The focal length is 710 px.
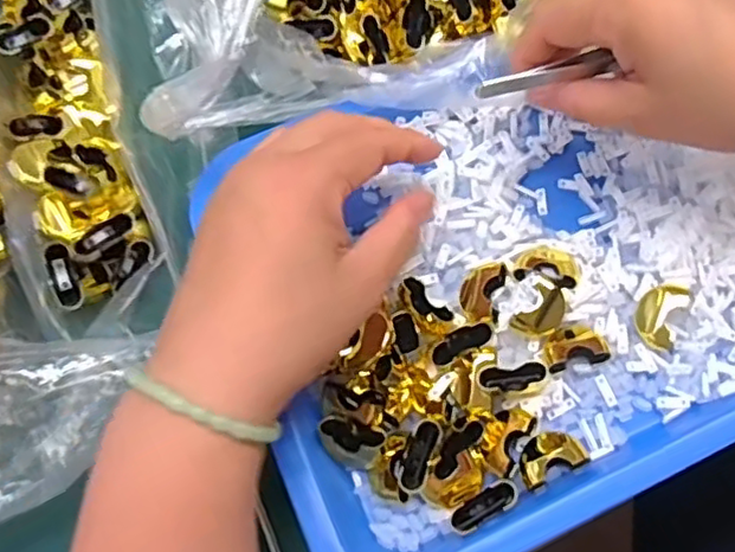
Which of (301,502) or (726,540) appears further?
(726,540)

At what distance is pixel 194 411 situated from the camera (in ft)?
0.801

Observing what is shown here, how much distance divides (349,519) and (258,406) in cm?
8.4

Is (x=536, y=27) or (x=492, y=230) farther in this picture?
(x=492, y=230)

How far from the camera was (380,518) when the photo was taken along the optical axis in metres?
0.308

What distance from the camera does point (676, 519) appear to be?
1.835ft

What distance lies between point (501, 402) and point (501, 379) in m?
0.013

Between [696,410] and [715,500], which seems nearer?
[696,410]

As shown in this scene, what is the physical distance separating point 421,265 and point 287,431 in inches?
3.85

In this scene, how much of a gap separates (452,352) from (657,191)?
0.424 ft

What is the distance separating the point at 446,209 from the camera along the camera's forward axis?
0.343m

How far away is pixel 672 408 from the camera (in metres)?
0.296

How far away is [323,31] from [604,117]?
163 millimetres

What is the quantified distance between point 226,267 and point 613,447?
0.180m

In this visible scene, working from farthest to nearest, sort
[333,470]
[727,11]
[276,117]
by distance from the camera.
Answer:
[276,117], [333,470], [727,11]

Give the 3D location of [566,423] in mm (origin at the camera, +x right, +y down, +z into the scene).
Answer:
(90, 66, 307)

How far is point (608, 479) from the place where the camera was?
299mm

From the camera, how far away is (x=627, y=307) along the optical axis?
316 millimetres

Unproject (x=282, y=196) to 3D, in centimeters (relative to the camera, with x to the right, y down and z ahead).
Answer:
(-2.9, -2.8, 26.0)

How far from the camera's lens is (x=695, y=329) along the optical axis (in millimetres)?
305

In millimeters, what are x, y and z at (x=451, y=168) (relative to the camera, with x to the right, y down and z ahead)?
(43, -54, 353)

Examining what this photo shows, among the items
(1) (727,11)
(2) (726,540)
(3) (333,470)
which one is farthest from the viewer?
(2) (726,540)

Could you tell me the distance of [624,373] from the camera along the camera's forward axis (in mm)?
307
